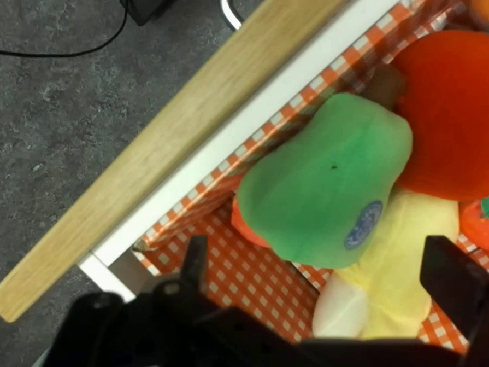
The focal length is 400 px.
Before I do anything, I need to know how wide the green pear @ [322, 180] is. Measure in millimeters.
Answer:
55
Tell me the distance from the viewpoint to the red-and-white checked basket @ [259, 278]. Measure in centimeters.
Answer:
25.9
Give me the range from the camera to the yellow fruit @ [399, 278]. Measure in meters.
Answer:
0.224
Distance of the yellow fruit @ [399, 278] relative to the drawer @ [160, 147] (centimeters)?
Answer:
15.3
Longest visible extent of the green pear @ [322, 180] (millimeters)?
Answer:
78
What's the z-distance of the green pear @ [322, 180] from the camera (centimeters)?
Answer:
16.6
